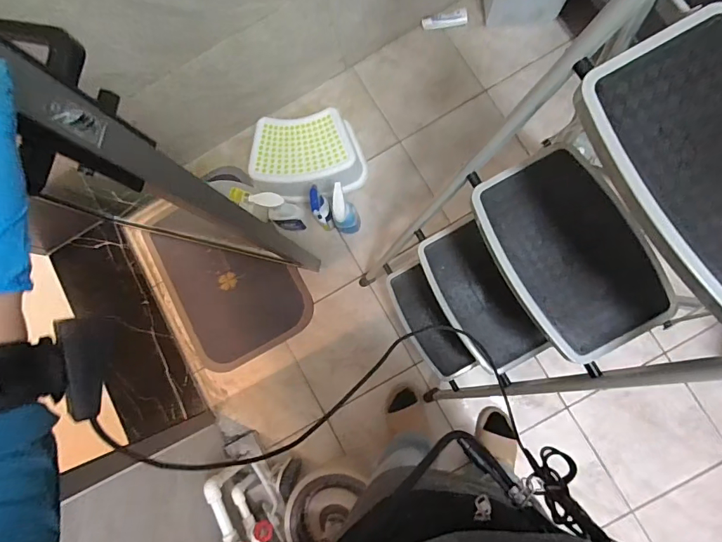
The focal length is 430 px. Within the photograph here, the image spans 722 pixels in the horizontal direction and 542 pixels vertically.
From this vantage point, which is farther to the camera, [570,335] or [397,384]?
[397,384]

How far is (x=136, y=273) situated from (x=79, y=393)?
0.383 m

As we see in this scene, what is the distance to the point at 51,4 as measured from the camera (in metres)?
0.767

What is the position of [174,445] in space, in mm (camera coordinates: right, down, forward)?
(-464, 436, 1080)

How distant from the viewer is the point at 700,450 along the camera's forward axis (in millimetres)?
1102

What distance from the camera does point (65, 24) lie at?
2.629 ft

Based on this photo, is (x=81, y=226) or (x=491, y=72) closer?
(x=491, y=72)

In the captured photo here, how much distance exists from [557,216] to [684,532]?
98.4 cm

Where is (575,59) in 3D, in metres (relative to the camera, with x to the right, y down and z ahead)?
(0.218, -0.214, 0.439)

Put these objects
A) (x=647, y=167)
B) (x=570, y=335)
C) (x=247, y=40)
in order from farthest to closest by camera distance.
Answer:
(x=247, y=40) → (x=570, y=335) → (x=647, y=167)

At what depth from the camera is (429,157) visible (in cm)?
129.6

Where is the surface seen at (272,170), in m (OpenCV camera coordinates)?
(-0.254, -0.289, 1.244)

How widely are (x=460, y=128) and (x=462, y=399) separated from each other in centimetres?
78.7

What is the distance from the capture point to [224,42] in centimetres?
104.7

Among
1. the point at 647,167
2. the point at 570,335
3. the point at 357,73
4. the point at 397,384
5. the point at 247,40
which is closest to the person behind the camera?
the point at 647,167

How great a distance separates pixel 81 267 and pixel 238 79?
831 millimetres

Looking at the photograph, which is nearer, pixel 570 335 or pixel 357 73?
pixel 570 335

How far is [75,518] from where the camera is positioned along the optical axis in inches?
28.35

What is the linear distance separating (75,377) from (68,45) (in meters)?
1.131

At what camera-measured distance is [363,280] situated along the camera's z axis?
1.286 meters

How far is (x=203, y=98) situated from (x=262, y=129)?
0.574 feet

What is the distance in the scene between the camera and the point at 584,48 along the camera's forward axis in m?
0.429

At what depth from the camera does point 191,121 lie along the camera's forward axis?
119.5cm
